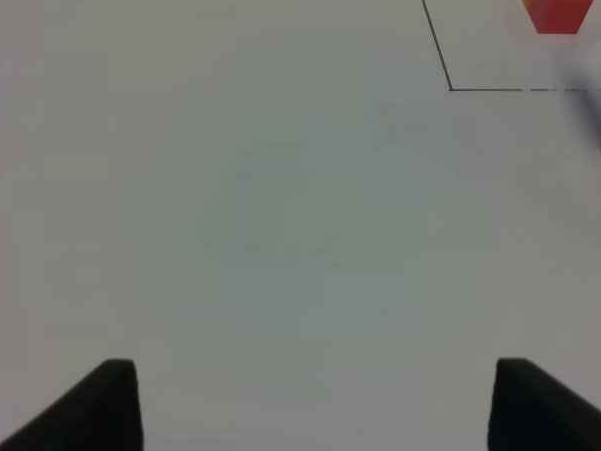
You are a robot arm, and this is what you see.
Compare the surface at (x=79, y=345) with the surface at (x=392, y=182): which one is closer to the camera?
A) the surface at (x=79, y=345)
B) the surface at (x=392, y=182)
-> A
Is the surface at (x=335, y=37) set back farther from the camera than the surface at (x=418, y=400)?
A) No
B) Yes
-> B
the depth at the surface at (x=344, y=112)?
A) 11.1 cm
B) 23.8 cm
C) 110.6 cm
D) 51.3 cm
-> D
